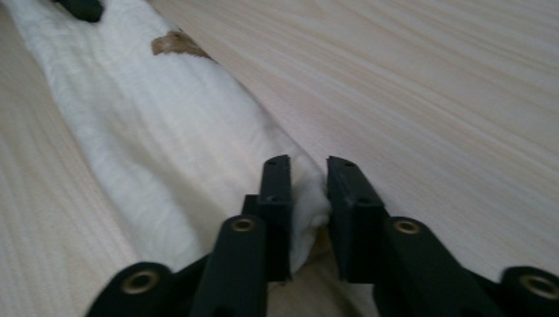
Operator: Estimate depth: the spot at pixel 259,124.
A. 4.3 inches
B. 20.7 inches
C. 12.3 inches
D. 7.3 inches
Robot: A
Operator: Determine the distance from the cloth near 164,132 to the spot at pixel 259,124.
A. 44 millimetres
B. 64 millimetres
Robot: A
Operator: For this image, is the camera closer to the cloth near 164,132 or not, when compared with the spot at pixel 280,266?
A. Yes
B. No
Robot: B
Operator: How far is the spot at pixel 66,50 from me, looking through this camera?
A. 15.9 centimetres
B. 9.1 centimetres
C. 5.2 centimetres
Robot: A
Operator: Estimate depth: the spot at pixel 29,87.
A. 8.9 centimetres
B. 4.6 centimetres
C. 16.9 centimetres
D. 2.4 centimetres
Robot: C
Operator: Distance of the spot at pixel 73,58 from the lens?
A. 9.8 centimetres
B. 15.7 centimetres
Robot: B
